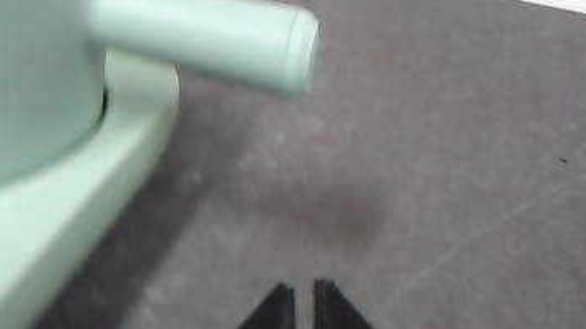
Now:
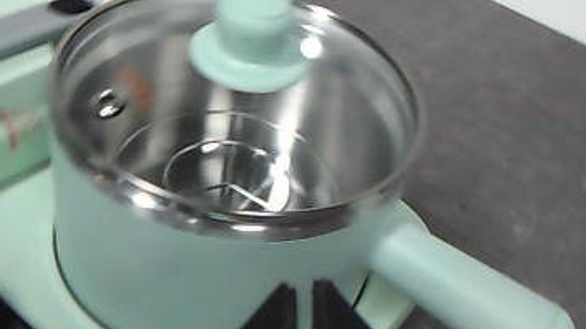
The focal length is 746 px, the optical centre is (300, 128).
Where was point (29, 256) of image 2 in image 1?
out of view
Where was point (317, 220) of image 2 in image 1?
out of view
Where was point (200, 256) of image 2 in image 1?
out of view
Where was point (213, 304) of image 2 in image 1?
out of view
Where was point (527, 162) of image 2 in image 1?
hidden
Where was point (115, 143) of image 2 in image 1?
out of view
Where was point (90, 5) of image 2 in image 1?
out of view
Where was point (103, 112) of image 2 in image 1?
out of view
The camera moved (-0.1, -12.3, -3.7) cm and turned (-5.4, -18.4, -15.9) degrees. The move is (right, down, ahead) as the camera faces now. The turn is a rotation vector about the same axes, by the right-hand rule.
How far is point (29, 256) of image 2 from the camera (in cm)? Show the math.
Same point in image 1: out of view, so can't triangulate
Depth ≈ 33.9 cm
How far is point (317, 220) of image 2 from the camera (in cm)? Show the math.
Same point in image 1: out of view, so can't triangulate
Depth ≈ 27.1 cm
